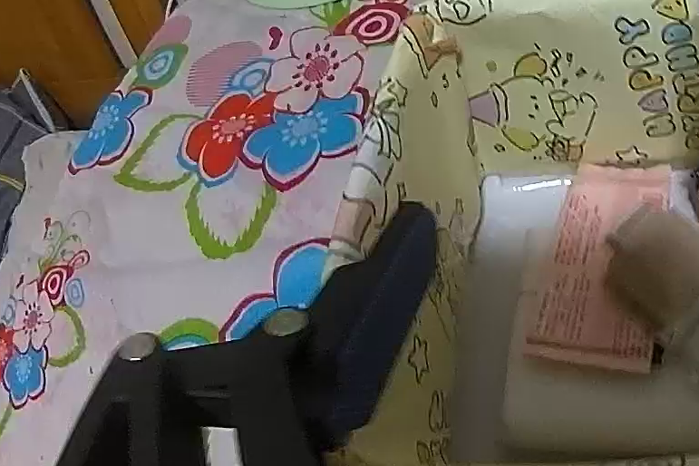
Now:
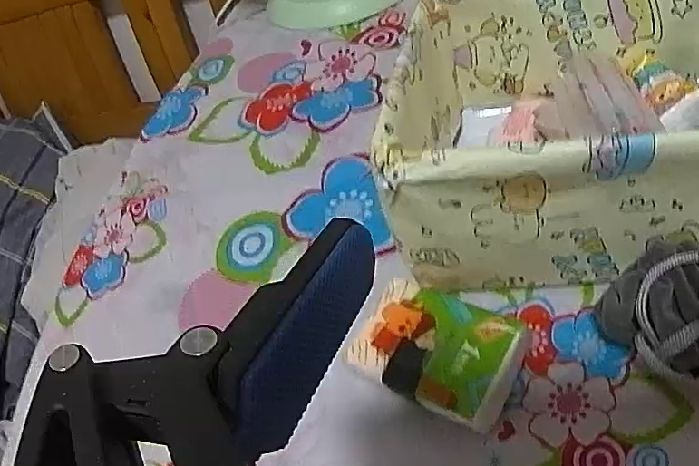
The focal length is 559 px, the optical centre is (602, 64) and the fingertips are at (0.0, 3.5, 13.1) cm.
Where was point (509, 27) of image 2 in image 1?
[564, 67]
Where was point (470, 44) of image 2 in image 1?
[495, 90]
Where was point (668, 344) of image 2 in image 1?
out of view
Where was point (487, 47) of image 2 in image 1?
[525, 95]
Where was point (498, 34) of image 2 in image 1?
[544, 77]
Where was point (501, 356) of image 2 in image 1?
out of view
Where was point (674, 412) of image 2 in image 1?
out of view
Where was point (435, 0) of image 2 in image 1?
[435, 22]
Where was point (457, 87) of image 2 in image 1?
[474, 154]
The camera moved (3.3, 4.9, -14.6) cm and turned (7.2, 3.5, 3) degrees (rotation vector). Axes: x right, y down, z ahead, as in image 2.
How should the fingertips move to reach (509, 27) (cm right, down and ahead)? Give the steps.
Same point in image 1: (564, 67)
Lens distortion: small
Without the rotation = (564, 67) rotated by (-7.2, -3.5, -3) degrees = (531, 141)
Shift in y = 141 - 27 = 114 px
Pixels from centre = 141 - 64 = 77 px
Depth = (focal length * move down - pixels from centre * move ahead) / shift = (559 * 4.9 - 77 * (-14.6)) / 114 = (2739.1 - (-1124.2)) / 114 = 3863.3 / 114 = 33.9 cm
Right of the camera = (x - centre x) * depth / focal length = (509 - 602) * 33.9 / 559 = -5.6 cm
Down from the camera = (y - centre y) * depth / focal length = (27 - 64) * 33.9 / 559 = -2.2 cm
From the fingertips = (right, down, depth) - fingertips = (-5.6, -2.2, 33.9) - (0.0, 3.5, 13.1) = (-5.6, -5.7, 20.8) cm
Would closing now pinch that exact spot? no
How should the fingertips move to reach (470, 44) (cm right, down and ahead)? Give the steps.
Same point in image 1: (495, 90)
Lens distortion: small
Without the rotation = (495, 90) rotated by (-7.2, -3.5, -3) degrees = (461, 169)
Shift in y = 169 - 44 = 125 px
Pixels from centre = 169 - 64 = 105 px
Depth = (focal length * move down - pixels from centre * move ahead) / shift = (559 * 4.9 - 105 * (-14.6)) / 125 = (2739.1 - (-1533)) / 125 = 4272.1 / 125 = 34.2 cm
Right of the camera = (x - centre x) * depth / focal length = (470 - 602) * 34.2 / 559 = -8.1 cm
Down from the camera = (y - centre y) * depth / focal length = (44 - 64) * 34.2 / 559 = -1.2 cm
From the fingertips = (right, down, depth) - fingertips = (-8.1, -1.2, 34.2) - (0.0, 3.5, 13.1) = (-8.1, -4.7, 21.1) cm
Would closing now pinch that exact spot? no
